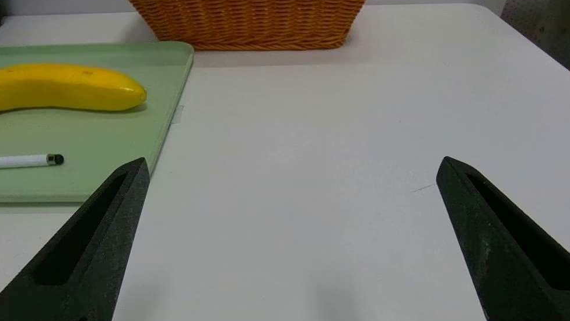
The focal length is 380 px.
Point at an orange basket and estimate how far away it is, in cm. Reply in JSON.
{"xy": [226, 11], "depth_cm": 40.9}
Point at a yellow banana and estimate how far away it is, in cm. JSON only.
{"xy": [29, 85], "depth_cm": 34.3}
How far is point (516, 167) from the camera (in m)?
0.279
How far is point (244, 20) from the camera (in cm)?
41.8
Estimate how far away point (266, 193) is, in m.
0.268
